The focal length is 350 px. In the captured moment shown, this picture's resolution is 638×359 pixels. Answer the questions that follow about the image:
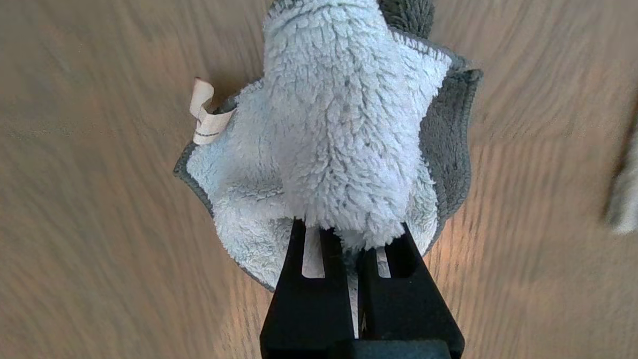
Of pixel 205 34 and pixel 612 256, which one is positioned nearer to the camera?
pixel 205 34

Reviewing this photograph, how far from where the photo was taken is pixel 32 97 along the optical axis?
6.24 inches

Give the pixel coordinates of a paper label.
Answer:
(204, 119)

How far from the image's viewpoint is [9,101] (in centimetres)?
15.9

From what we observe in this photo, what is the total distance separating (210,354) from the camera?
23.3 centimetres

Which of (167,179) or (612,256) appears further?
(612,256)

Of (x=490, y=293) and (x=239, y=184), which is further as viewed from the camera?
(x=490, y=293)

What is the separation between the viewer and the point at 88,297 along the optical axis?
0.687 ft

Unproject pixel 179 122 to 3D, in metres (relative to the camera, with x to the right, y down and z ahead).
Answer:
(-0.066, -0.027, 0.165)

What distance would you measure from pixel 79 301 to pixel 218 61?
0.571 ft

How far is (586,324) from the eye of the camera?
22.5 cm

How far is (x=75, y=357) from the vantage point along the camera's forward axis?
0.230 metres

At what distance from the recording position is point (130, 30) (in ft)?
0.485

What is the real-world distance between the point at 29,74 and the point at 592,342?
0.357 m

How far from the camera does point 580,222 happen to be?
0.191m

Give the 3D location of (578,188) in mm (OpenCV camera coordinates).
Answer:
(134, 5, 182)

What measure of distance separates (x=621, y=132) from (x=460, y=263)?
10.0cm

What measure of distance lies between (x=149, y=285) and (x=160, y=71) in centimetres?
12.8

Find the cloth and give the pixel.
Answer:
(338, 124)
